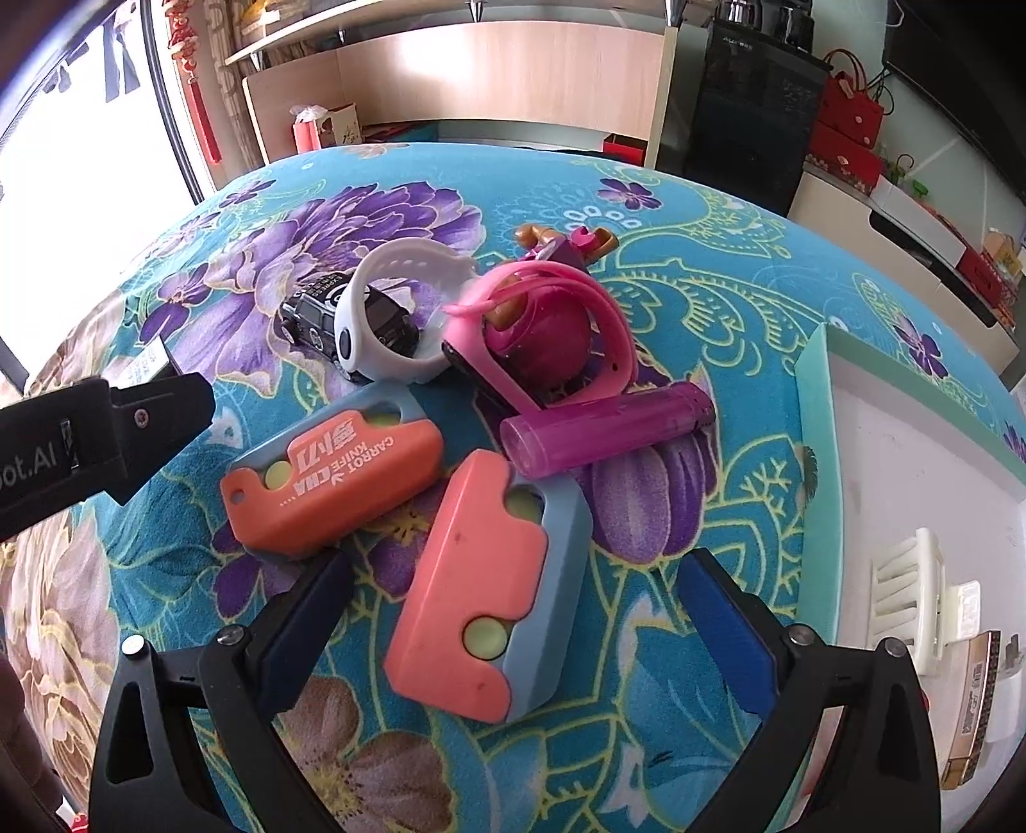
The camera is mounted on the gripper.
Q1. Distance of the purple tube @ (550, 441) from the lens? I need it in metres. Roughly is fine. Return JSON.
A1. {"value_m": 0.10}

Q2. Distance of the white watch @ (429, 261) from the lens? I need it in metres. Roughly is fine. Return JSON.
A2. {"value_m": 0.13}

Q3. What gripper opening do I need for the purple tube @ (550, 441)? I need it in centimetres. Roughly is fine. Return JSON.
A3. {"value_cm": 2}

